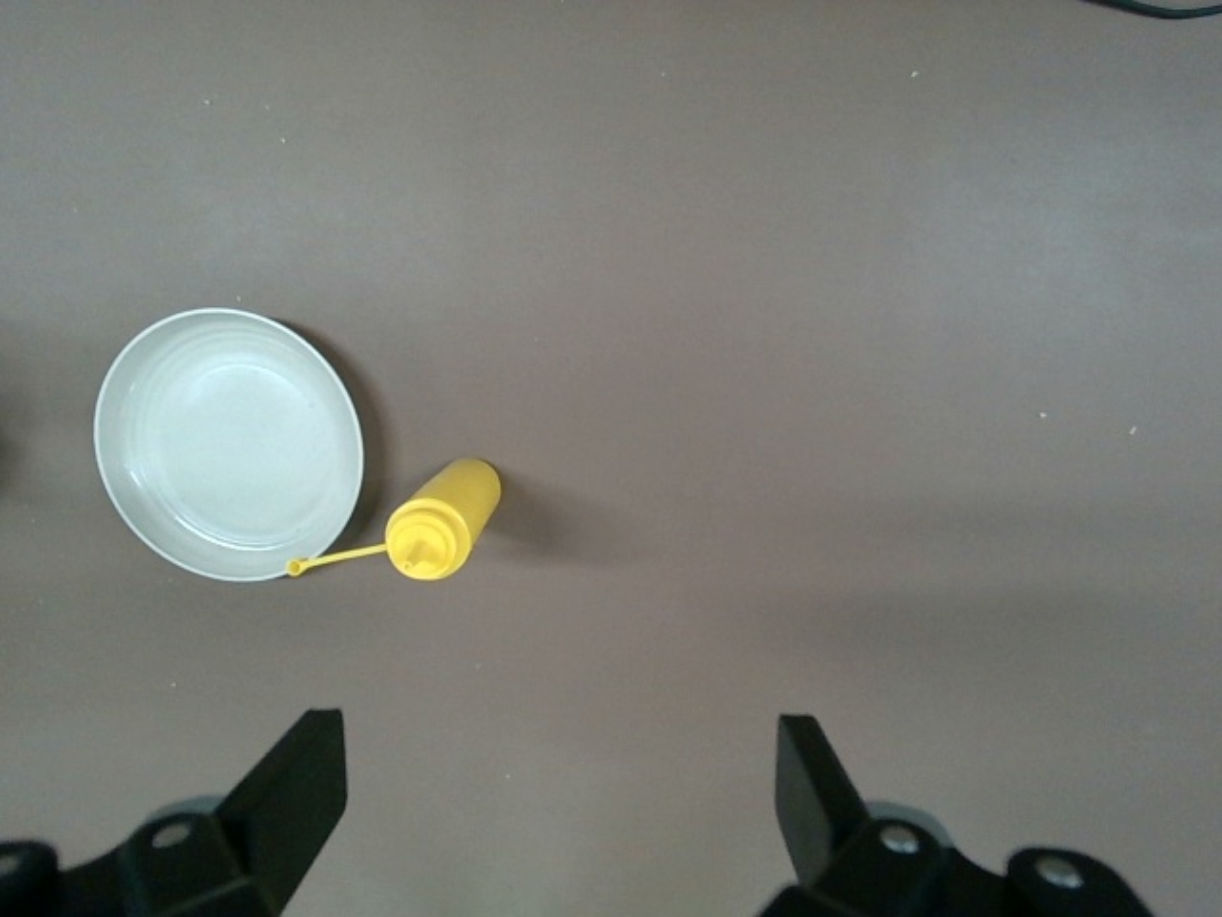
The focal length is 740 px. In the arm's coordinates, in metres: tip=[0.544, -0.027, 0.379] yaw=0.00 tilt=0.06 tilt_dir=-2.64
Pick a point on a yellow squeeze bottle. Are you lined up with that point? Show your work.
Yellow squeeze bottle: at (442, 520)
Going straight down, the gripper lands at: (622, 468)
Gap right in the image ≈ -0.093 m
Gap up in the image ≈ -0.006 m
Image right, in the arm's axes = (cos(yaw), sin(yaw)) = (cos(0.00), sin(0.00)) = (1.000, 0.000)
Image up, in the arm's axes = (-sin(yaw), cos(yaw)) = (0.000, 1.000)
Move = gap right * image right + gap up * image up = -0.093 * (1.000, 0.000) + (-0.006) * (0.000, 1.000) = (-0.093, -0.006) m
Target = tip + move = (0.544, -0.027) + (-0.093, -0.006) = (0.451, -0.033) m
Distance to move = sqrt((-0.093)^2 + (-0.006)^2) = 0.093 m
Lined up (within 0.02 m)? 0.093 >= 0.02, so no
